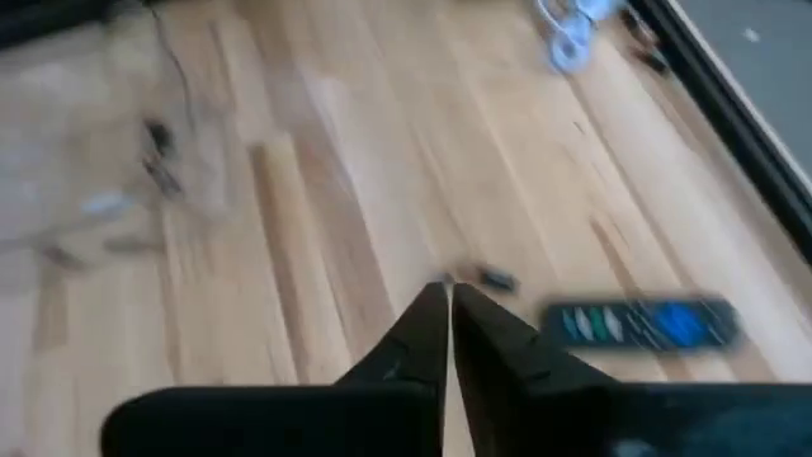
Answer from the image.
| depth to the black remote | 29.7cm |
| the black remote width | 3.5cm |
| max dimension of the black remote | 13.9cm |
